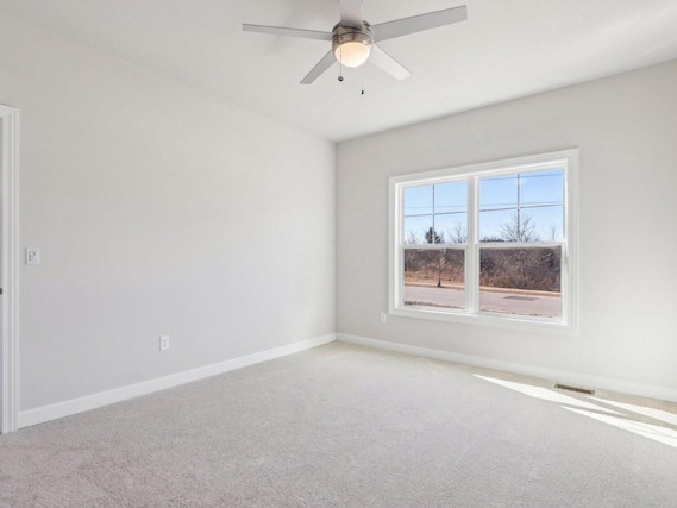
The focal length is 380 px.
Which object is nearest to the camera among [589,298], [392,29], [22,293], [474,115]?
[392,29]

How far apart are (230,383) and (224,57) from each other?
2820 mm

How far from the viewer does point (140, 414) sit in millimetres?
2791

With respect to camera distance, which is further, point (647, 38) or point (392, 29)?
point (647, 38)

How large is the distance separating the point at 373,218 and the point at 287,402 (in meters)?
2.67

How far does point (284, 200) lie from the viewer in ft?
15.0

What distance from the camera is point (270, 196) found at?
14.4ft

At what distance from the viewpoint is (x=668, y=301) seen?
3116mm

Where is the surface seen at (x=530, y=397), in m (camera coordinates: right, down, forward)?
(1.61, 1.21, 3.17)

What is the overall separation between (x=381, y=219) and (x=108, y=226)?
3.04 m

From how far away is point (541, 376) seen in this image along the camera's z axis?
3.68m

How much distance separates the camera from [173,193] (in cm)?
344

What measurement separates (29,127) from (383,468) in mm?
3225

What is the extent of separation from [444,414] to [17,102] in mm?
3754

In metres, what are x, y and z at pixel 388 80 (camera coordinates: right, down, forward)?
(0.45, -1.56, 3.38)

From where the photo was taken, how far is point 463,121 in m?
4.17

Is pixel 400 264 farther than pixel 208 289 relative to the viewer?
Yes

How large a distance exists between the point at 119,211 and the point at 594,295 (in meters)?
4.19

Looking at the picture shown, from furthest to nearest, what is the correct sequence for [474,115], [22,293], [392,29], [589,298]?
[474,115], [589,298], [22,293], [392,29]

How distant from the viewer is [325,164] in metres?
5.16

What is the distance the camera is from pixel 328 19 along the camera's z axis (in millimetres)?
2530

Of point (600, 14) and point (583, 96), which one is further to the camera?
point (583, 96)

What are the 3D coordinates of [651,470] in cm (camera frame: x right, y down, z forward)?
(175, 121, 212)
